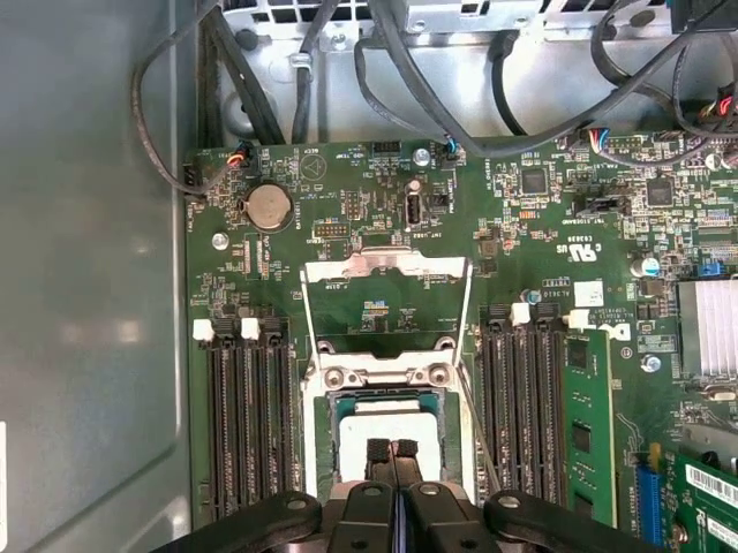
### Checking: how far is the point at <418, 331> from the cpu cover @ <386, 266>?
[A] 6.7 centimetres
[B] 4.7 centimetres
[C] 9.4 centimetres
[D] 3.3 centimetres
D

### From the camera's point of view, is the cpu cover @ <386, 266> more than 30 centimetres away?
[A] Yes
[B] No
B

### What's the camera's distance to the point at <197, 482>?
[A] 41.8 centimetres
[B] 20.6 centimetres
B

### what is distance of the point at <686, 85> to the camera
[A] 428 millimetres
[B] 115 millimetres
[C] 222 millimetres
C

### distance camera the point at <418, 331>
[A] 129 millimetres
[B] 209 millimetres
B

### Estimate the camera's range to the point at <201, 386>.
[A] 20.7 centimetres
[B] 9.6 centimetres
A

